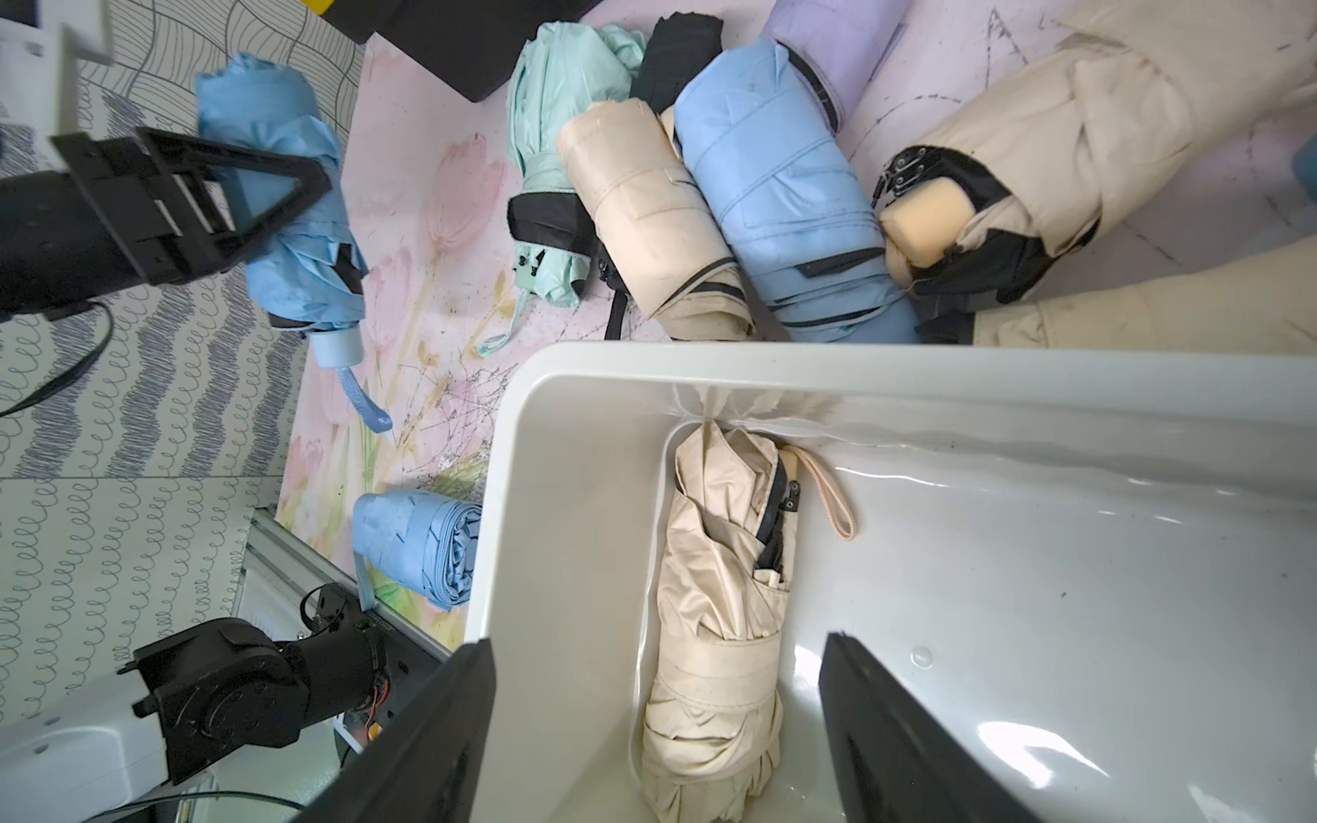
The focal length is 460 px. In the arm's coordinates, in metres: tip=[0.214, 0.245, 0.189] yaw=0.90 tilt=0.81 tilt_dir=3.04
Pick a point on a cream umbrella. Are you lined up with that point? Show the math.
Cream umbrella: pixel (656, 227)
Where the gripper would land if lowered vertically: (818, 566)
Error right in the picture ~ -0.050 m
Error up in the picture ~ 0.153 m
Picture right, in the arm's axes = (cos(yaw), sin(yaw)) = (cos(0.90), sin(0.90)) = (0.622, 0.783)
Picture up, in the arm's axes = (-sin(yaw), cos(yaw)) = (-0.783, 0.622)
Move = error right * picture right + error up * picture up = -0.050 * (0.622, 0.783) + 0.153 * (-0.783, 0.622) = (-0.151, 0.056) m
New position = tip + move = (0.214, 0.245) + (-0.151, 0.056) = (0.063, 0.301) m
Distance to move = sqrt((-0.151)**2 + 0.056**2) = 0.161 m
Lined up (within 0.02 m)? 0.161 >= 0.02, so no
